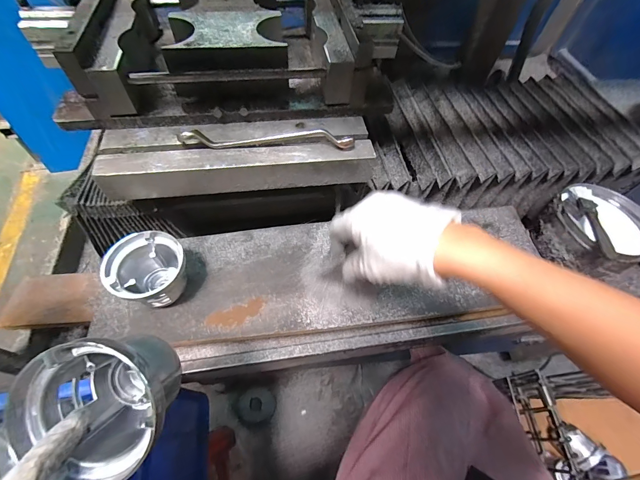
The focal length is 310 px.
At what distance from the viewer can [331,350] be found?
1.576 ft

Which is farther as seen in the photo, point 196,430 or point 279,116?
point 196,430

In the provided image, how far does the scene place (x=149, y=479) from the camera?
34.6 cm

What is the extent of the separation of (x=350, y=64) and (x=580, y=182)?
1.558 ft

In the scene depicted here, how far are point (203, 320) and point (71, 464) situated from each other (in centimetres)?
23.1

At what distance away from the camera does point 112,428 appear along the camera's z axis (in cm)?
24.0

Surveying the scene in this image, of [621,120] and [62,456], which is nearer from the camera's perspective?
[62,456]

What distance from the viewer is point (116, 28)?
38.6 centimetres

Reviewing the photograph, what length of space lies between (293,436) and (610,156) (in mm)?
1011

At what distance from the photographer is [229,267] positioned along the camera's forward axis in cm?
48.1

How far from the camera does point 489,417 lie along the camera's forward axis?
46.9 cm

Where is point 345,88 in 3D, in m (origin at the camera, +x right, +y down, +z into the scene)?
(0.033, -0.196, 0.402)

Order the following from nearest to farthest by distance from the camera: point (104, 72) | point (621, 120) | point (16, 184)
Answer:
point (104, 72) → point (621, 120) → point (16, 184)

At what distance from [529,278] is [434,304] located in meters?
0.26

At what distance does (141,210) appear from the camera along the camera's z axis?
44.2 centimetres

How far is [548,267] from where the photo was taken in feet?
0.72

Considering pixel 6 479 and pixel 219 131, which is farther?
pixel 219 131

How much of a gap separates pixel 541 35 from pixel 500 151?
833mm

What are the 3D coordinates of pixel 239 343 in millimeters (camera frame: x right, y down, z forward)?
(-139, 178, 531)

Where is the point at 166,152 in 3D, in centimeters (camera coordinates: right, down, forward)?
(-19.0, -10.7, 38.1)

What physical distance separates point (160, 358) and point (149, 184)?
230 millimetres

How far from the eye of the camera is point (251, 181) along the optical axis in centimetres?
40.0

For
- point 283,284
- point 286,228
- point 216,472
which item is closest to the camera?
point 283,284
